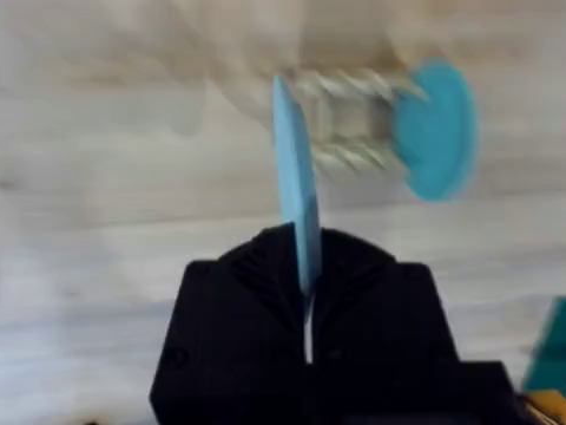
Please give distance of the spot at (48,105) from the spot at (249,224). I need it in mm. Return JSON.
=> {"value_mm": 205}
Please give distance of the spot at (47,172) from the spot at (541,272). I need it in mm. Return JSON.
=> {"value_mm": 546}
Please give distance of the spot at (13,164) from the spot at (146,240). I need it in mm. Return JSON.
=> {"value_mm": 132}
Tell me: the spot at (47,172) or the spot at (494,273), which is nearer the camera? Return JSON.
=> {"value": "spot at (47,172)"}
